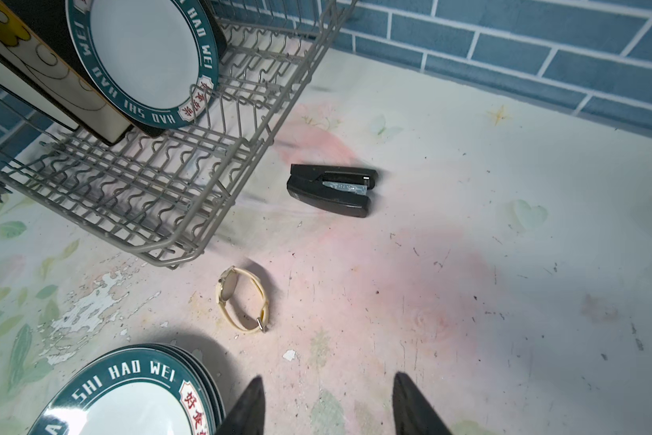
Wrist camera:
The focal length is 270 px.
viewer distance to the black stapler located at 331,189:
30.8 cm
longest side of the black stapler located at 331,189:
9.3 cm
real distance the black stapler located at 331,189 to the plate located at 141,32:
29.6 cm
